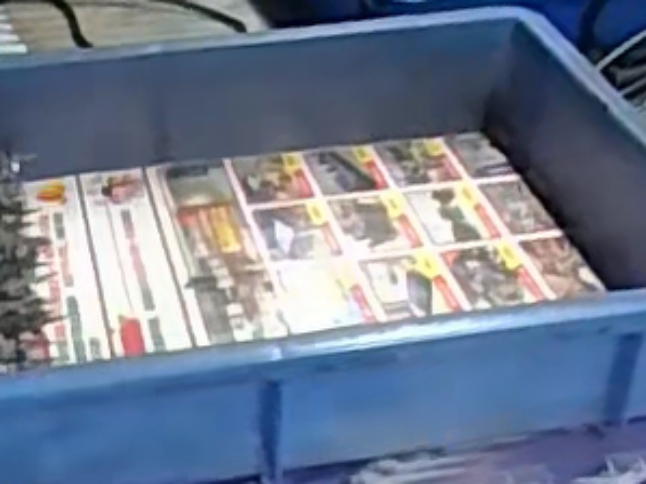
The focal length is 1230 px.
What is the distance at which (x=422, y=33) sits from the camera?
0.73 m

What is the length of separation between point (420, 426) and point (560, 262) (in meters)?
0.17

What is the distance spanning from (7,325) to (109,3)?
45.2 cm

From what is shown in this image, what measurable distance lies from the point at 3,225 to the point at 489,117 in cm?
31.6

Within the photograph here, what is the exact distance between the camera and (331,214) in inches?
26.81

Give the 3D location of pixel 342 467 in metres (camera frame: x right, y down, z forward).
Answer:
(0.008, 0.093, 0.509)

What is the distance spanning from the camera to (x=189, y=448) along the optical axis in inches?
18.78

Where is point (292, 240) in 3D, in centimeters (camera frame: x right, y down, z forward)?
(-1.6, -0.1, 64.6)

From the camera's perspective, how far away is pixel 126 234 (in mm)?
663

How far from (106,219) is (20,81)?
0.288 ft

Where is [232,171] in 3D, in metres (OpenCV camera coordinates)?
(-0.053, -0.040, 0.709)

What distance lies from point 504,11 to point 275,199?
0.604 feet

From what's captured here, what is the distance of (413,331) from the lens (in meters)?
0.47

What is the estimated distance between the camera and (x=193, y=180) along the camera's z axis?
2.343 ft

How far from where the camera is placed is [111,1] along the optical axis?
3.023 ft

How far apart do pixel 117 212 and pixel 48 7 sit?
30.4cm

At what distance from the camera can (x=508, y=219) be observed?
0.68 meters

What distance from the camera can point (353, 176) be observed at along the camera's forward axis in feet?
2.38
